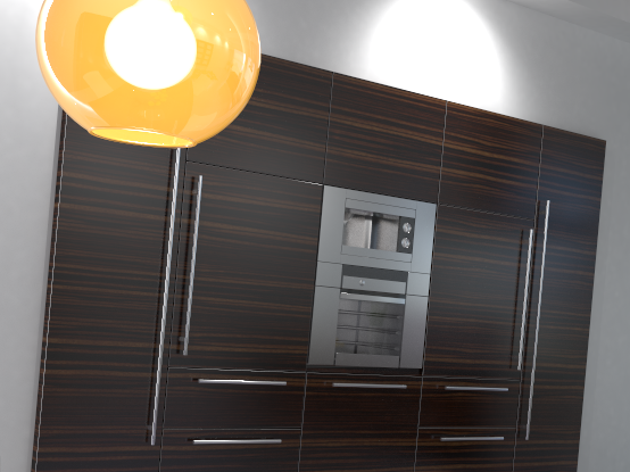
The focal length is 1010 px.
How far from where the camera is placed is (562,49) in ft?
21.2

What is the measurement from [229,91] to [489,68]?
4.74 meters

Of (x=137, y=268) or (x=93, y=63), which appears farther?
(x=137, y=268)

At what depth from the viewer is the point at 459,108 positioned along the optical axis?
5.91 m

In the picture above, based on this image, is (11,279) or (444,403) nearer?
(11,279)

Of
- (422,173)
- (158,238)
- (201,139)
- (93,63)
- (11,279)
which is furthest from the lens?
(422,173)

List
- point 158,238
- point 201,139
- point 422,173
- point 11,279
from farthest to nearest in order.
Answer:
point 422,173 → point 158,238 → point 11,279 → point 201,139

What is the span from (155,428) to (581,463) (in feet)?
10.4

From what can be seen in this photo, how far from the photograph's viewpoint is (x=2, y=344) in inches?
178

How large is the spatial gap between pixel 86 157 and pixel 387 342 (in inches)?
77.4

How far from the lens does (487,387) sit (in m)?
6.04

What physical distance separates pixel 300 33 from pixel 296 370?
5.79 feet

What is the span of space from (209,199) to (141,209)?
0.36 meters

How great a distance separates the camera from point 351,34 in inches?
219

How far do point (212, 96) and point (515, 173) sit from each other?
4788mm

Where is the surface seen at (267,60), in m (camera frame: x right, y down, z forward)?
(-0.24, -0.88, 5.20)

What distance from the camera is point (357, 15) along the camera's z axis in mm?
5583

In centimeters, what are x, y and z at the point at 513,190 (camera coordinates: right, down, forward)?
(121, -28, 615)

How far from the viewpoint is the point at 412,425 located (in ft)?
18.8

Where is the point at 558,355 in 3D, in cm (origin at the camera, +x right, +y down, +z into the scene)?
(157, 77, 638)

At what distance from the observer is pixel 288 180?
5.26 metres

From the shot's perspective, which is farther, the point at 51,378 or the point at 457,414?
the point at 457,414

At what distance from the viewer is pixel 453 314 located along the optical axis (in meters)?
5.89
